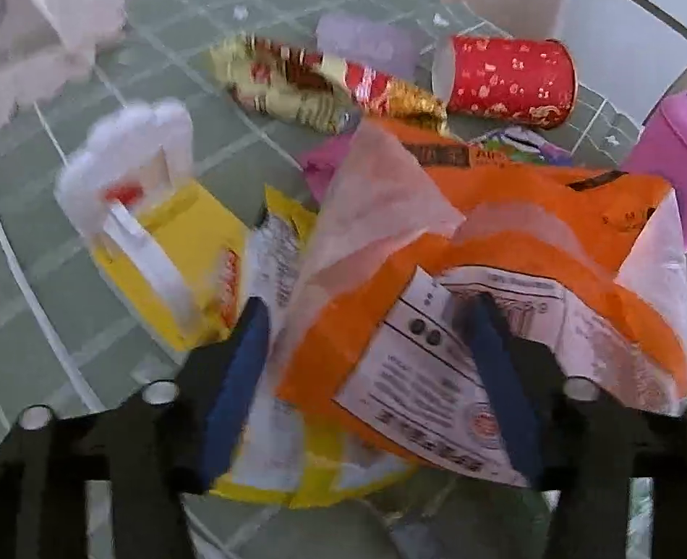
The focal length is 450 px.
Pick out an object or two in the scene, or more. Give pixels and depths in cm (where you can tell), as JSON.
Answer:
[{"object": "red cup", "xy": [508, 81], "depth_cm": 24.0}, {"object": "orange snack bag", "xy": [487, 273], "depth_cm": 10.6}, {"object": "yellow carton", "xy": [168, 244]}]

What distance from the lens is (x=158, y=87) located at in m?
0.24

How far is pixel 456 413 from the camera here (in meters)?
0.11

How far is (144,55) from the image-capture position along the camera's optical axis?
252 mm

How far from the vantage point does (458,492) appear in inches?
6.44

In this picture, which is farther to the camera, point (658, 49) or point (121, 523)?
point (658, 49)

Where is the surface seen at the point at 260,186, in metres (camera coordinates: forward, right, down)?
(0.219, -0.042, -0.046)

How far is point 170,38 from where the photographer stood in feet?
0.87

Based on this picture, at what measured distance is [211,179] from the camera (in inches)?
8.45

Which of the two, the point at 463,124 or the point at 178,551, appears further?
the point at 463,124

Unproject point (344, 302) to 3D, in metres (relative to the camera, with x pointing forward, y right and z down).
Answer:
(0.112, 0.000, 0.006)

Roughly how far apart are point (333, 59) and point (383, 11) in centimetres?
18.0

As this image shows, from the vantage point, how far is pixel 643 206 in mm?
119

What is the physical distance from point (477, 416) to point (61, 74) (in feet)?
0.98

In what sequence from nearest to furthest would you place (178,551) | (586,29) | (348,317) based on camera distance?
(178,551) → (348,317) → (586,29)

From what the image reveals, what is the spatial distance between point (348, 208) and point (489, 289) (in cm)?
4.5

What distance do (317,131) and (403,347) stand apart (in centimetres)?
17.0

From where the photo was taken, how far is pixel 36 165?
0.639ft
